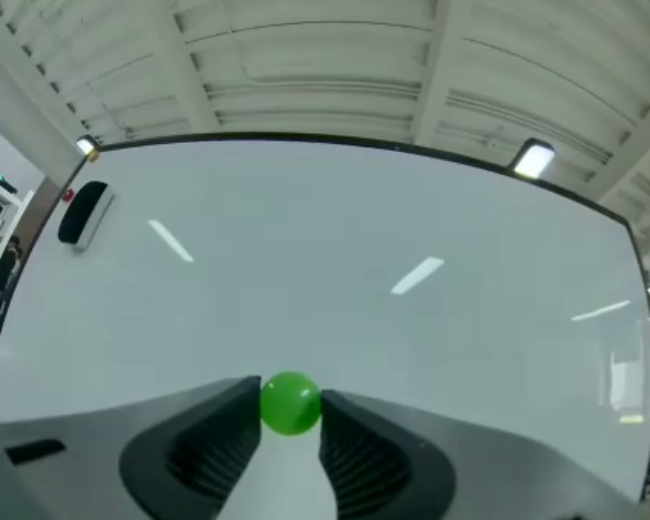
[request] Checking: how far is the green magnet at 290,404 from my camera right now in centimetres?
[reply] About 9.3 cm
[request] Less than 200 cm from the camera: is that where the surface at 334,86 is?
[reply] Yes
[request] Range to the surface at 356,197 in centimetres?
[reply] About 29.4 cm
[request] The surface at 316,298 and the surface at 361,175: which is further from the camera?
[reply] The surface at 361,175
